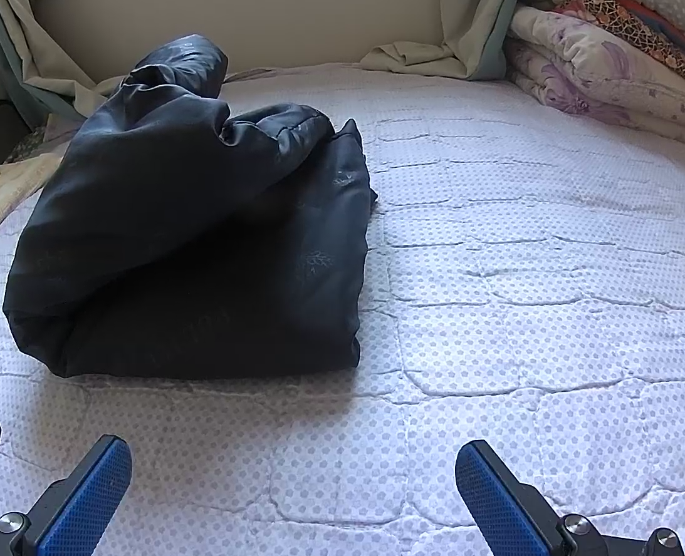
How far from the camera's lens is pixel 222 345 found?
20.8 centimetres

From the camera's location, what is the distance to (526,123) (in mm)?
522

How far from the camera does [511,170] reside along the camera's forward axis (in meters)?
0.397

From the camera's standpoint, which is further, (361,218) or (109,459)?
(361,218)

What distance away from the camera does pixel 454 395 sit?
205 mm

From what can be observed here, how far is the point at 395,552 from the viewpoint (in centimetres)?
14.2

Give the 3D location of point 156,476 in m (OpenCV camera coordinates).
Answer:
(-0.105, 0.112, 0.181)

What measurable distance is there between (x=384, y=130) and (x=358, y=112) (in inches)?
4.18

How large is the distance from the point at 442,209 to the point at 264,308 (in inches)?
8.67

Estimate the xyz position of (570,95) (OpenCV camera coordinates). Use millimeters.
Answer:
(418, -340, 554)

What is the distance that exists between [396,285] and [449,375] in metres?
0.086

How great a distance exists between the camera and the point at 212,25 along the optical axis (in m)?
0.819

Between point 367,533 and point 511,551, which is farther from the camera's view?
point 367,533

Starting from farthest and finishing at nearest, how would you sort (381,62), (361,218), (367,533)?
(381,62), (361,218), (367,533)

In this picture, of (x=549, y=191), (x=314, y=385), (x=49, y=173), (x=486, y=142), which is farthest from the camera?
(x=49, y=173)

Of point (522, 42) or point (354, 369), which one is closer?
point (354, 369)

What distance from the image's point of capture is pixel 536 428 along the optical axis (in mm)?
178

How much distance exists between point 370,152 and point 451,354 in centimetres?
31.5

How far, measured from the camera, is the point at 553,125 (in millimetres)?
518

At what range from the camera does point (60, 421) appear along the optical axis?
210 mm

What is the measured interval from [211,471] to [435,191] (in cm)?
32.4

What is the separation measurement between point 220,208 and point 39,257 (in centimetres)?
11.9

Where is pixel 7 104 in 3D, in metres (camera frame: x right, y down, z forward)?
(-1.045, -0.634, 0.813)
